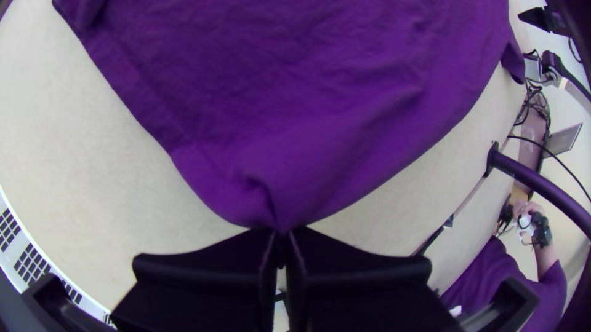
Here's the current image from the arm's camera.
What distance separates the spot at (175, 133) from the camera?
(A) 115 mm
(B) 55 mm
(A)
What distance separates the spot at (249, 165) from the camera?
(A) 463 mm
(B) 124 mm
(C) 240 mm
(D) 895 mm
(B)
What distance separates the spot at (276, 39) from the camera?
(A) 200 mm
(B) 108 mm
(B)
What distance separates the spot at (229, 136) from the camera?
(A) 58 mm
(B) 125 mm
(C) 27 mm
(B)
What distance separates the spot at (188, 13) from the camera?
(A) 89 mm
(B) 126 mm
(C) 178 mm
(A)
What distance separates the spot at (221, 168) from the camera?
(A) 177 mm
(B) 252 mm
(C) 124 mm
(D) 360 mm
(C)
